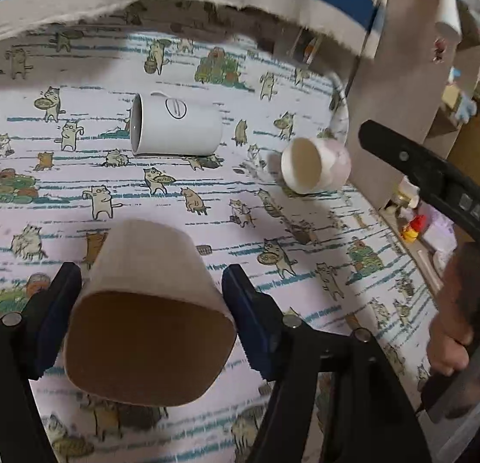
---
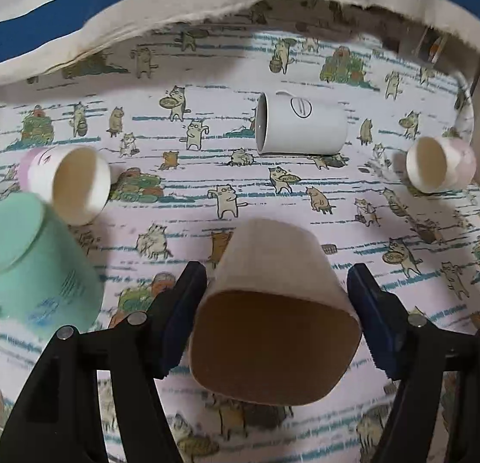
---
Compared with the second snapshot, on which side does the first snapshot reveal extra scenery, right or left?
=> right
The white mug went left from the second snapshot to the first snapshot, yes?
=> yes
